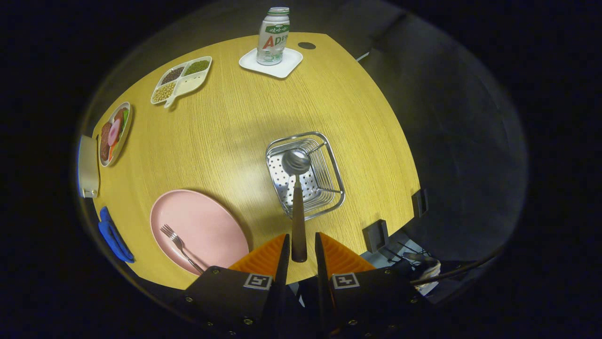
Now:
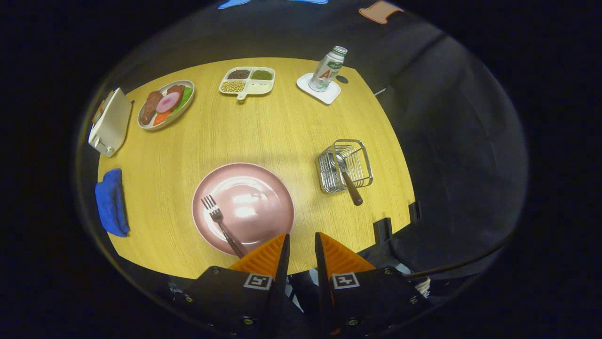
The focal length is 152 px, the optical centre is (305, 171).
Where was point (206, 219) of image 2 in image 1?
[171, 245]
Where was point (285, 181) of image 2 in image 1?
[230, 197]
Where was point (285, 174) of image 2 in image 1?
[229, 188]
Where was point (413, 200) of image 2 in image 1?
[417, 188]
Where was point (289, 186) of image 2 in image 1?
[236, 201]
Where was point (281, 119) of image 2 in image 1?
[216, 114]
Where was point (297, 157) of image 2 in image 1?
[241, 161]
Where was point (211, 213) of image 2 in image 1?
[173, 240]
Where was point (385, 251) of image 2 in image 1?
hidden
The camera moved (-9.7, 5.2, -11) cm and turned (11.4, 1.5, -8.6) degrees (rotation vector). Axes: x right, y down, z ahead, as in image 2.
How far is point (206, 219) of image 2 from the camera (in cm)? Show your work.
In image 1: (171, 245)
Lens distortion: too large to triangulate
Depth ≈ 23.9 cm
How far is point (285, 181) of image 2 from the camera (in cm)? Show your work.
In image 1: (230, 197)
Lens distortion: too large to triangulate
Depth ≈ 32.6 cm
